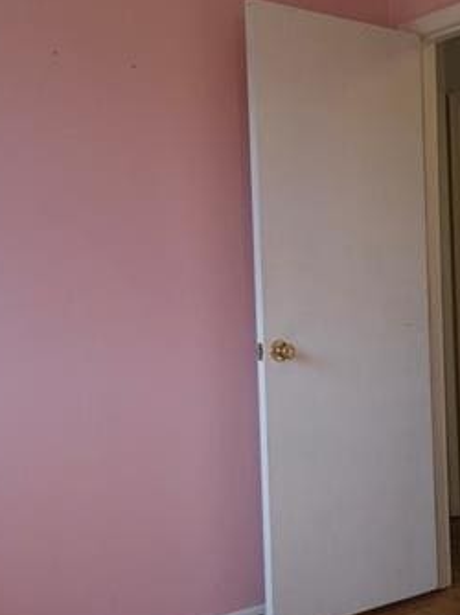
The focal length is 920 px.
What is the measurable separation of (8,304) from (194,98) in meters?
0.93

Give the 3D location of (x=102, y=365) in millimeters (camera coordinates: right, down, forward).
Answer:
(-380, 175, 2832)

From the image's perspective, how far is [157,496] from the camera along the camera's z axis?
116 inches

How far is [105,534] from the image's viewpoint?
283 centimetres

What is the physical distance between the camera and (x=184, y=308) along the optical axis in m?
3.01

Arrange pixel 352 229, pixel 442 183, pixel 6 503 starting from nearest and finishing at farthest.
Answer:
1. pixel 6 503
2. pixel 352 229
3. pixel 442 183

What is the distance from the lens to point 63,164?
2.78m

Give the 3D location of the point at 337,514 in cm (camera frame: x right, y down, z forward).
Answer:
(37, 71, 311)

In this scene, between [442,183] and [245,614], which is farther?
[442,183]

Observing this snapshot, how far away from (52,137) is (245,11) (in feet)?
2.59

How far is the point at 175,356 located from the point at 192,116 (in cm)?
78

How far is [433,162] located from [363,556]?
1.49 meters

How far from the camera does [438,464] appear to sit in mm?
3470

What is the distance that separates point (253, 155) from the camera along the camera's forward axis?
297cm

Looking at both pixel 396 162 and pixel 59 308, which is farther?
pixel 396 162

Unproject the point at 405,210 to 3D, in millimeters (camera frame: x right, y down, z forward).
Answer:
(648, -355, 3343)

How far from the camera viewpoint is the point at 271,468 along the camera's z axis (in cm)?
297

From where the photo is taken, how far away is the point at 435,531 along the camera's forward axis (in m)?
3.40

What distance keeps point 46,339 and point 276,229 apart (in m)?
0.81

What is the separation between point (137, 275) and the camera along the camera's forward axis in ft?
9.55

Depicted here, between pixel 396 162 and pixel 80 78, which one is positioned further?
pixel 396 162

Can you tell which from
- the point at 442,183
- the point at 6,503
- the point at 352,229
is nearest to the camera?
the point at 6,503

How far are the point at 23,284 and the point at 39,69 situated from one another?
2.06 ft
